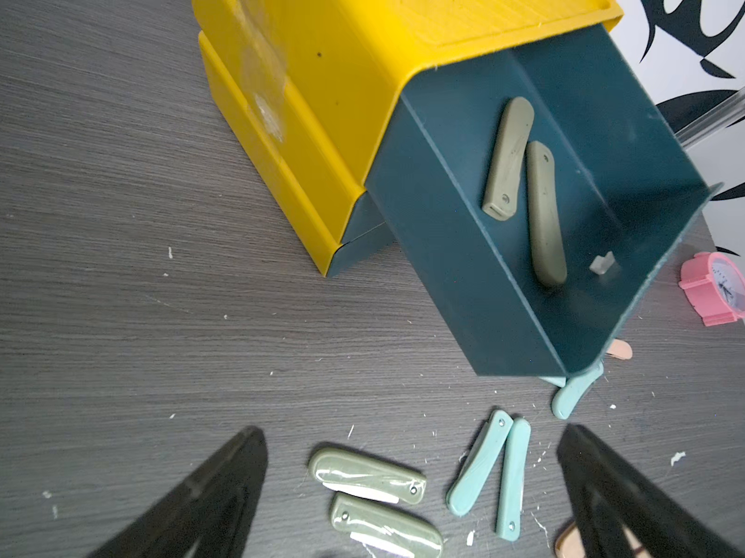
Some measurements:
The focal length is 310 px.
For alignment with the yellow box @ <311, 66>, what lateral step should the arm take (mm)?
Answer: 46mm to the left, approximately.
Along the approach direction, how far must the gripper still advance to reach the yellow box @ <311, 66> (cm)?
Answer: About 11.1cm, forward only.
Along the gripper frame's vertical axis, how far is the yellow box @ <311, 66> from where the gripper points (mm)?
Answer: Move the gripper 101mm up.
